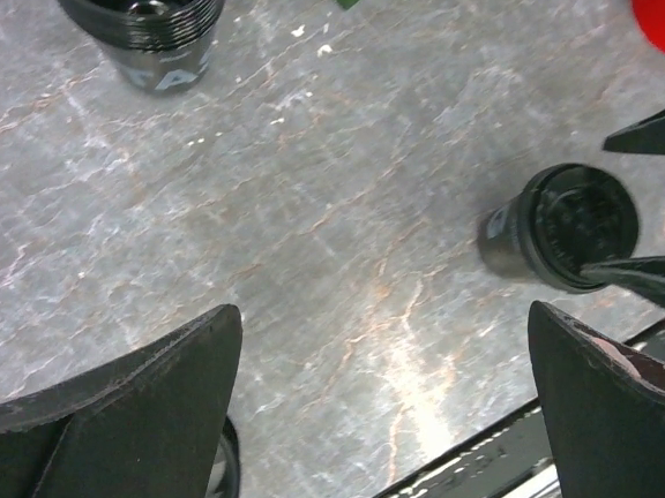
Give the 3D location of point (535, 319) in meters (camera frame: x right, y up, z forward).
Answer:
(0.057, -0.020, 0.135)

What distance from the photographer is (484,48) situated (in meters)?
0.432

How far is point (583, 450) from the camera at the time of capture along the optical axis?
0.100 metres

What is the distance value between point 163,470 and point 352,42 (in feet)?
1.236

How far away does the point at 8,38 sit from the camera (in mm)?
360

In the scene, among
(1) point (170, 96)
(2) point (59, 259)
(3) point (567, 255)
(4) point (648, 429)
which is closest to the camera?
(4) point (648, 429)

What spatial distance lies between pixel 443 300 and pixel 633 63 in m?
0.315

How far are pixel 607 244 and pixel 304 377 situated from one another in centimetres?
23.0

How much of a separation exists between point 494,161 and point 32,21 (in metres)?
0.357

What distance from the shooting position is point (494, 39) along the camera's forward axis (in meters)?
0.435

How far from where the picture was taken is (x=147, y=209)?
0.362m

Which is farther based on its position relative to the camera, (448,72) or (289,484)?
(448,72)

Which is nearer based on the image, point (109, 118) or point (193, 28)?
point (193, 28)

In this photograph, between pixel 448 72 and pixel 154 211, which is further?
pixel 448 72

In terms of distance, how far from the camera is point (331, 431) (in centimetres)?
36.5

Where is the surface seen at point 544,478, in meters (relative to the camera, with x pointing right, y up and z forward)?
(0.174, -0.190, 0.389)

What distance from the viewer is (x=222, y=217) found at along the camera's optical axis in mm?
370

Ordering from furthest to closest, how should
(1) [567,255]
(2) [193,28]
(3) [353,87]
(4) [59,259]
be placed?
(3) [353,87]
(4) [59,259]
(1) [567,255]
(2) [193,28]

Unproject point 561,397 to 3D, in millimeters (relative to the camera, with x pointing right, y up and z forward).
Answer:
(55, -36, 113)

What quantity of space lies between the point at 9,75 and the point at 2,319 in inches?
6.38

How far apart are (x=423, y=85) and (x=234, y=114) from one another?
0.156 m

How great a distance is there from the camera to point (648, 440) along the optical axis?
7.4cm

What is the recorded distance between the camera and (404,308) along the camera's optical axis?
0.387 m
